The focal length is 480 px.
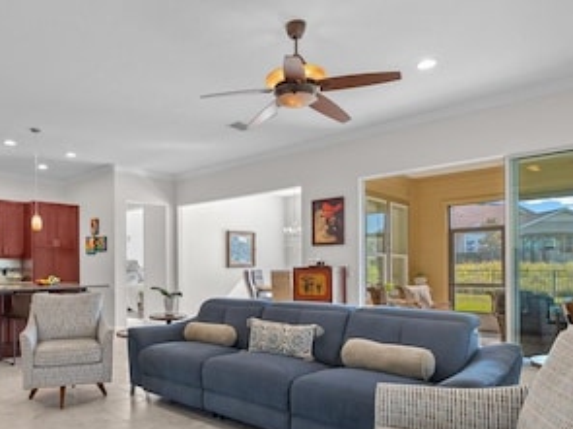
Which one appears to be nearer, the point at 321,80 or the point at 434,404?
the point at 434,404

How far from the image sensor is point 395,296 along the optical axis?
7553 millimetres

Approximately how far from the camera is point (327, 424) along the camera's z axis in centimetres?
257

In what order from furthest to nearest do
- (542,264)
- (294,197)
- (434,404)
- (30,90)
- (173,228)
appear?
1. (294,197)
2. (173,228)
3. (542,264)
4. (30,90)
5. (434,404)

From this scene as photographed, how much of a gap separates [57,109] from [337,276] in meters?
3.88

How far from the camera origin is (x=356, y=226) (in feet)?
20.7

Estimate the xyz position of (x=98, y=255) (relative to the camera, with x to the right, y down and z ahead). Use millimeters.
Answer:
(-3244, 705, 7675)

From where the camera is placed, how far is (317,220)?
6.61m

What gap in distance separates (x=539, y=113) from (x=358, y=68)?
77.6 inches

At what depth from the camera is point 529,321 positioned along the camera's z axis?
5.09 m

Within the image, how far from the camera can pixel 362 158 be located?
6.31 m

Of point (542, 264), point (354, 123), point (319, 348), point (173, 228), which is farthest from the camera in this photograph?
point (173, 228)

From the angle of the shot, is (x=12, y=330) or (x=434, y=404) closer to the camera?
(x=434, y=404)

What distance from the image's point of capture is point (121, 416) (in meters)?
3.16

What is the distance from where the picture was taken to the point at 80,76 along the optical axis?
4.10 metres

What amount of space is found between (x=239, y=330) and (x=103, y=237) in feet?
15.3

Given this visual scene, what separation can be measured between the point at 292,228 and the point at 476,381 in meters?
8.63

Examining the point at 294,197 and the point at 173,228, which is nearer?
the point at 173,228

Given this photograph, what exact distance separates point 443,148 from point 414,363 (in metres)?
3.42

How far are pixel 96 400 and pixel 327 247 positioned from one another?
12.3 ft

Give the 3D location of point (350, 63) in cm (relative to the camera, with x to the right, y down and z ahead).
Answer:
(46, -119, 422)

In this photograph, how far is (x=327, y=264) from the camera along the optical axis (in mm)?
6454

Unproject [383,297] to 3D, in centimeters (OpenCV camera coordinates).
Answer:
(131, 124, 709)
